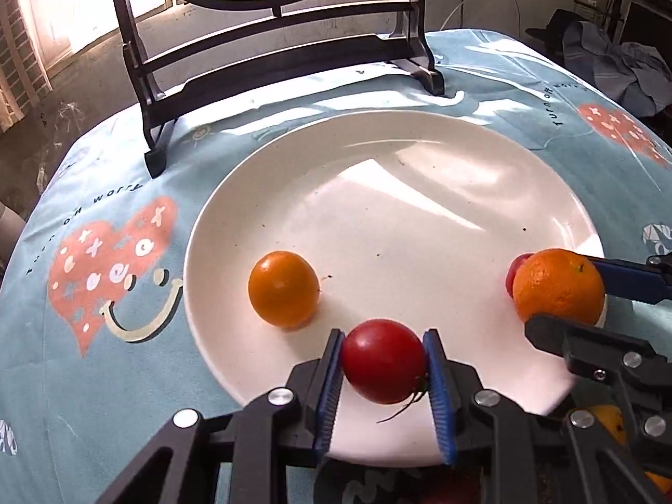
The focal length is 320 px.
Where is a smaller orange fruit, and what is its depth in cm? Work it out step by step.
Pixel: (282, 286)
Endpoints: (274, 325), (292, 252)
Size in pixels = √((292 − 274)² + (325 − 252)²) = 75 px
Actual size ≈ 3.8 cm
Depth = focal length × actual size / size in pixels = 320 × 3.8 / 75 = 16.2 cm
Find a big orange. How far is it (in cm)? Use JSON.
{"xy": [560, 283], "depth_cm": 11.5}
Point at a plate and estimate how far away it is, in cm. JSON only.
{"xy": [409, 213], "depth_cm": 22.1}
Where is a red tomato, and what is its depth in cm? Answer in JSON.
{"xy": [383, 356], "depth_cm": 10.1}
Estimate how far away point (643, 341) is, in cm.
8.2
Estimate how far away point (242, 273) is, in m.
0.186
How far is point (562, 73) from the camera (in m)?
0.405
